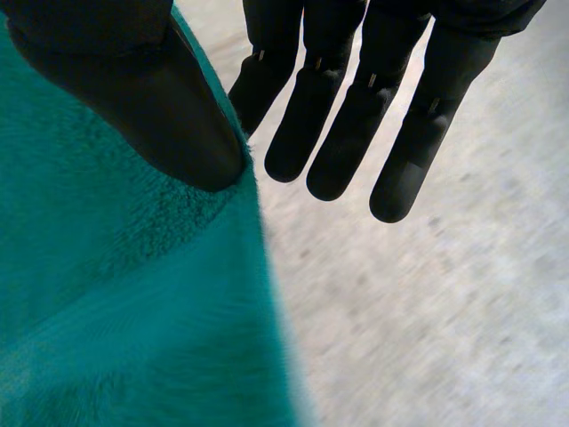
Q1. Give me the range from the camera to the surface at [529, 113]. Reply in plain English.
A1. In camera coordinates, the surface at [529, 113] has a depth of 51.7 centimeters.

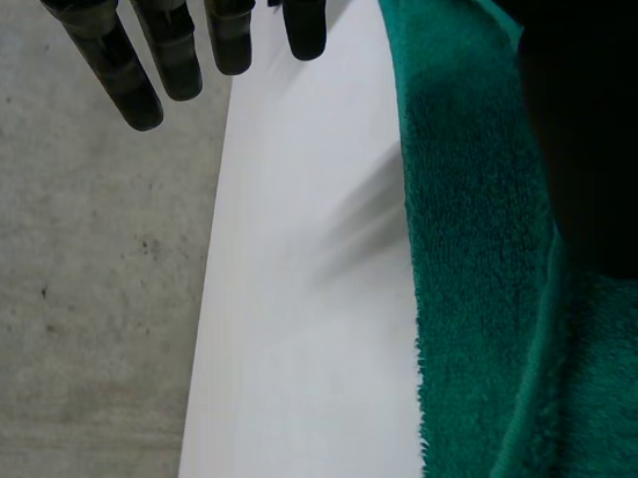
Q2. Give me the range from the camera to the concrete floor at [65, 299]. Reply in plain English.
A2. In camera coordinates, the concrete floor at [65, 299] has a depth of 48.7 centimeters.

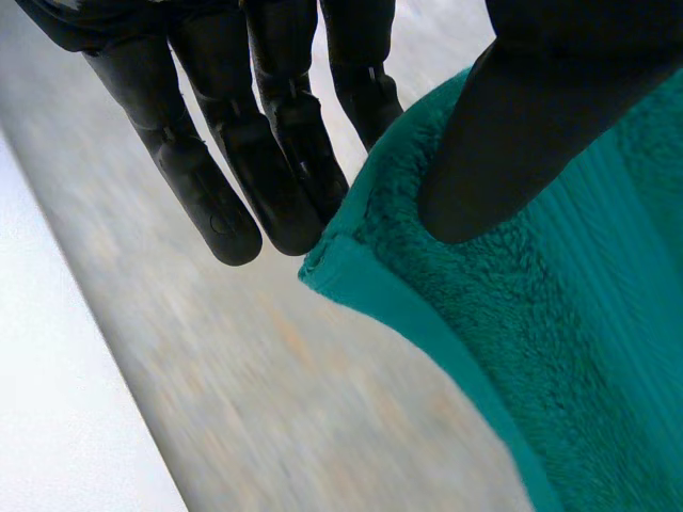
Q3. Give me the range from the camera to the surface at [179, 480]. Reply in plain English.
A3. In camera coordinates, the surface at [179, 480] has a depth of 58.9 centimeters.

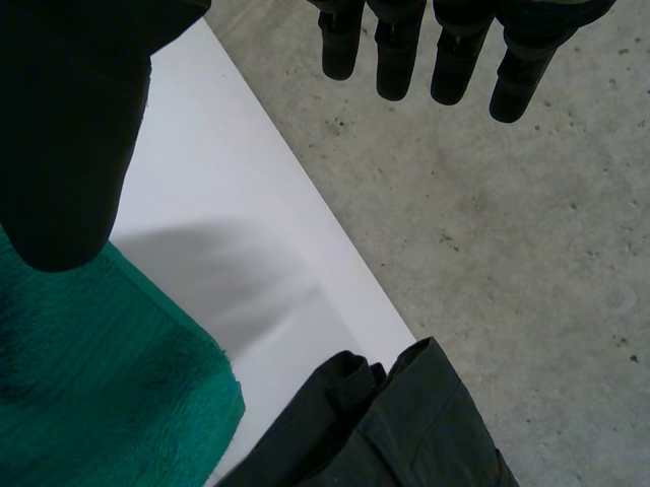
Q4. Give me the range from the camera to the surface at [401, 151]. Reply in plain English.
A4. In camera coordinates, the surface at [401, 151] has a depth of 51.1 centimeters.

